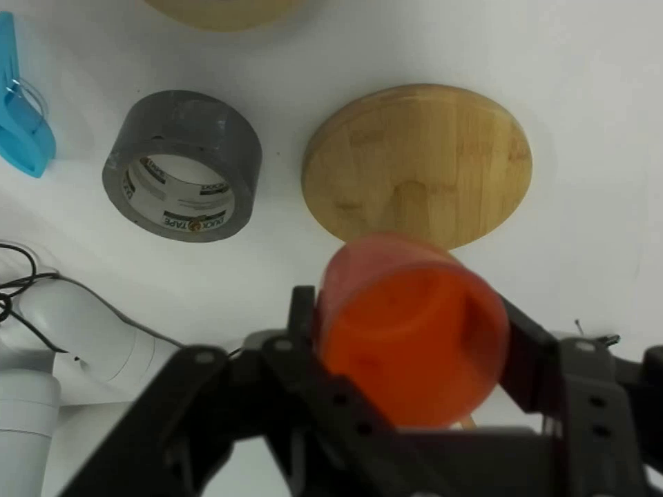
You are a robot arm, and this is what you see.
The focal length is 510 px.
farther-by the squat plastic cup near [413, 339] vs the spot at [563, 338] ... 4.5 centimetres
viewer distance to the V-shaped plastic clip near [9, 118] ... 31.9 centimetres
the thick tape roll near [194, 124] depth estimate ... 29.9 centimetres
